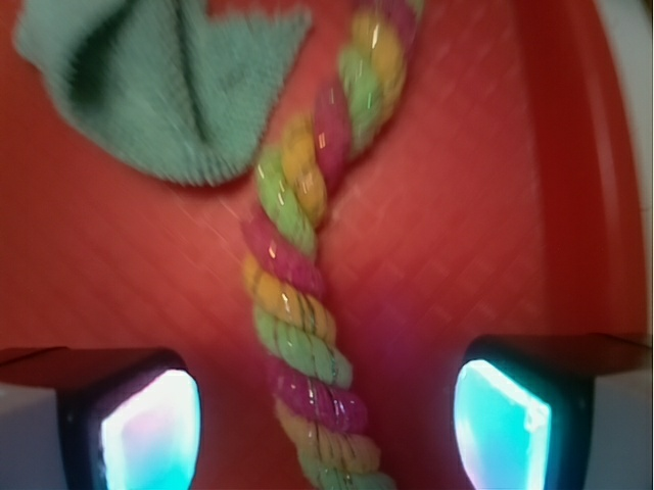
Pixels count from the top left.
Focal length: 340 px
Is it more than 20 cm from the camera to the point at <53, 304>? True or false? False
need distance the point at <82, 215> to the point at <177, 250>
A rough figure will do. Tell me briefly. Just about 3 cm.
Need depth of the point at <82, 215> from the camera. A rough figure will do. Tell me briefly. Maybe 10 cm.
